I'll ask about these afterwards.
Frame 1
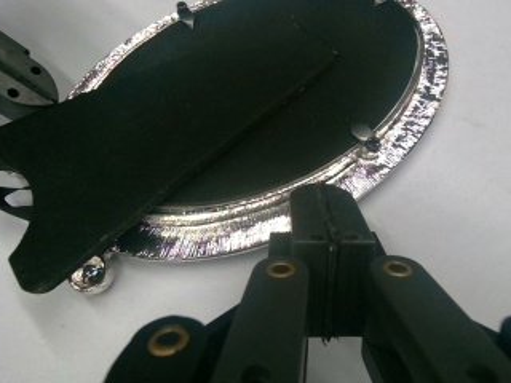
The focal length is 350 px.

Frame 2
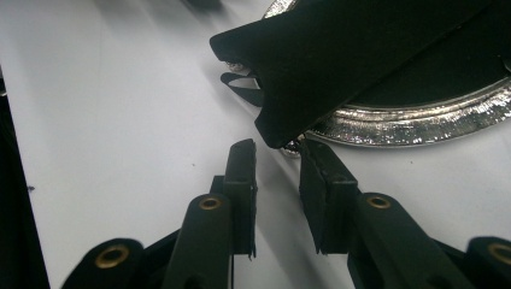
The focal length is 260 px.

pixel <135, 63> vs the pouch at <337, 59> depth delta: 1.5 inches
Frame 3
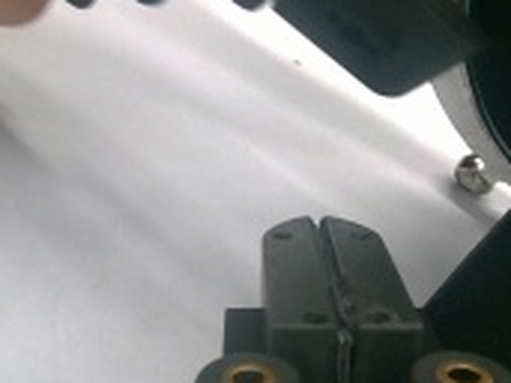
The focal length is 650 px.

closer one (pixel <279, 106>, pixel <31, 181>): Pixel <31, 181>
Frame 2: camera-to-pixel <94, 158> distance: 5.1 inches
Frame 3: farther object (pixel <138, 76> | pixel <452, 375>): Pixel <138, 76>
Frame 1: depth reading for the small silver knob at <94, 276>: 4.3 inches
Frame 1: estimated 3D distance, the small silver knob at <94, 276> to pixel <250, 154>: 2.3 inches
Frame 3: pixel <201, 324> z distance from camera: 5.7 inches
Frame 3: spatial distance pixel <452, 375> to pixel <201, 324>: 3.4 inches
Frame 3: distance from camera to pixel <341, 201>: 7.1 inches
